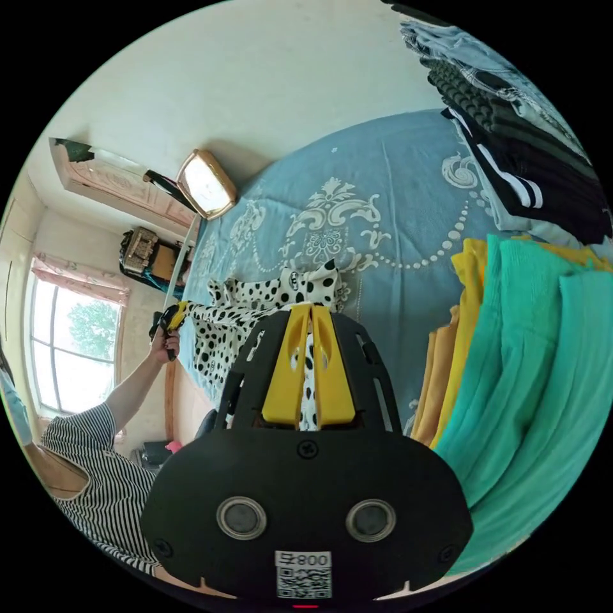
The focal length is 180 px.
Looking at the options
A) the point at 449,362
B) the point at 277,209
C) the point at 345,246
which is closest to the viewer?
the point at 449,362

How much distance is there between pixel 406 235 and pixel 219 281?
717 mm

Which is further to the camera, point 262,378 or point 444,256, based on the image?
point 444,256

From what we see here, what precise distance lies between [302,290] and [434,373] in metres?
0.285

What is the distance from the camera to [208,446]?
0.042 m

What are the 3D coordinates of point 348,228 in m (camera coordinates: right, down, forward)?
(0.089, -0.187, 0.375)

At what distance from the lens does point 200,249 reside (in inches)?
41.15

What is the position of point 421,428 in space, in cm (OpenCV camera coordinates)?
(15.4, 16.3, 18.6)

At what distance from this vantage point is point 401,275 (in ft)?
0.927

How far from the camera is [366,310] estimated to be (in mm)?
311

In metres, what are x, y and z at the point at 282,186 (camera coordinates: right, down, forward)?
(-0.104, -0.480, 0.588)

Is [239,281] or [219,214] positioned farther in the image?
[219,214]

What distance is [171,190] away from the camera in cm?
92.6

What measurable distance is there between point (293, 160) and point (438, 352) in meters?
0.828

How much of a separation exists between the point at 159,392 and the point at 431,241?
14.603 feet

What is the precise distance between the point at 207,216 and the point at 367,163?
1121mm

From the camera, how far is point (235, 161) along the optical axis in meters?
0.705

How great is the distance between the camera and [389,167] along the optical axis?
328 mm

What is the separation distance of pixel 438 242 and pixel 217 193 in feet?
3.674

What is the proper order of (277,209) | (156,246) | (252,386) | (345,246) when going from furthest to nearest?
(156,246) > (277,209) > (345,246) > (252,386)

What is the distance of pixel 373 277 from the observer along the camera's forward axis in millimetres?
315

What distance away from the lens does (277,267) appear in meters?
0.495
